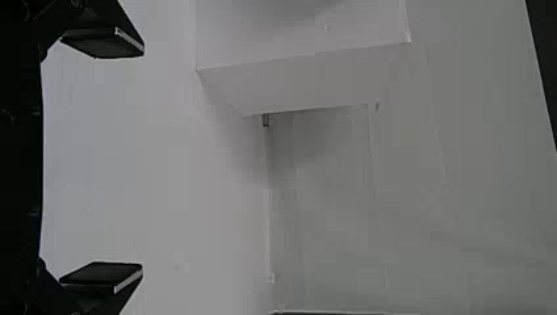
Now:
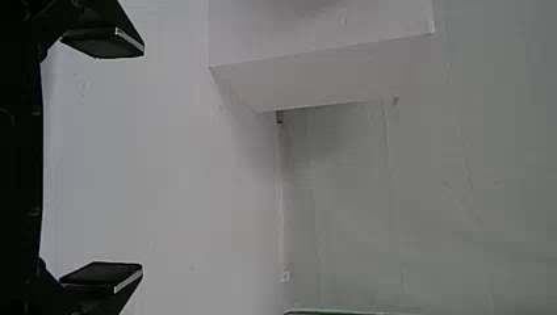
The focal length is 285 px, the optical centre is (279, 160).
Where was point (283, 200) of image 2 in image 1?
[269, 202]
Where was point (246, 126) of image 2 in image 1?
[232, 129]
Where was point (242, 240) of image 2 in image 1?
[228, 241]
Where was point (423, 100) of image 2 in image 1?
[405, 106]
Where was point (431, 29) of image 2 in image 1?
[407, 39]
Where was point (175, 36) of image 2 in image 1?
[163, 40]
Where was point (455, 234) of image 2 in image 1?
[434, 235]
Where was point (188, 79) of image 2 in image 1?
[176, 82]
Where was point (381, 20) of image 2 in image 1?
[362, 29]
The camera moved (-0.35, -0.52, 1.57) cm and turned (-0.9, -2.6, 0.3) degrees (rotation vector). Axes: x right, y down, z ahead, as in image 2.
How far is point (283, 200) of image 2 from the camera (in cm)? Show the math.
In image 1: (269, 202)
Lens distortion: small
With the camera's turn undone = (269, 202) rotated by (0.9, 2.6, -0.3) degrees = (282, 197)
Shift in y = 197 − 200 = -3 px, too small to triangulate
Estimated depth ≈ 101.6 cm
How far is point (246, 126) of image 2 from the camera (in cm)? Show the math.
In image 1: (232, 129)
Lens distortion: small
With the camera's turn undone = (232, 129) rotated by (0.9, 2.6, -0.3) degrees = (245, 125)
Shift in x = 245 − 246 = -1 px, too small to triangulate
Estimated depth ≈ 71.7 cm
